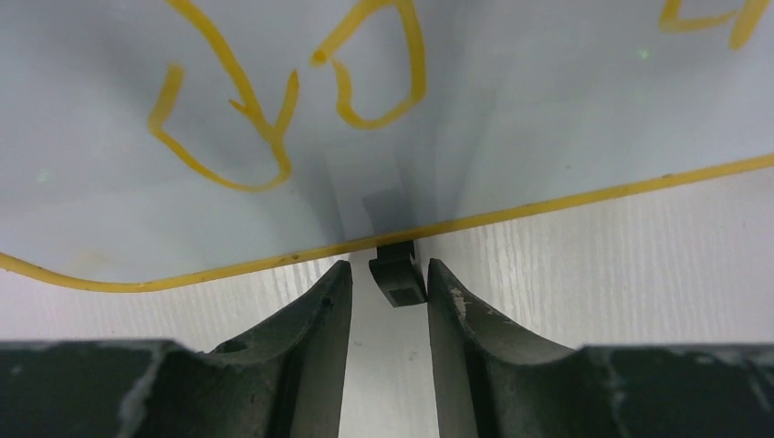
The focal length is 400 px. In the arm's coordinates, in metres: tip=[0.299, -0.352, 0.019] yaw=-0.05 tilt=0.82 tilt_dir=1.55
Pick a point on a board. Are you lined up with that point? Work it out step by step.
Board: pixel (240, 136)
Spot straight below the gripper: (388, 269)
Offset right in the image ≈ -0.055 m
Offset up in the image ≈ 0.050 m
Image right, in the arm's axes = (cos(yaw), sin(yaw)) = (cos(-0.05), sin(-0.05)) = (0.999, -0.050)
Image up, in the arm's axes = (-sin(yaw), cos(yaw)) = (0.050, 0.999)
Move = offset right · image right + offset up · image up = -0.055 · (0.999, -0.050) + 0.050 · (0.050, 0.999) = (-0.052, 0.053) m
New position = tip + move = (0.299, -0.352) + (-0.052, 0.053) = (0.247, -0.299) m
Distance to move = √((-0.052)² + 0.053²) = 0.074 m
Lined up (within 0.02 m)? 0.074 ≥ 0.02, so no
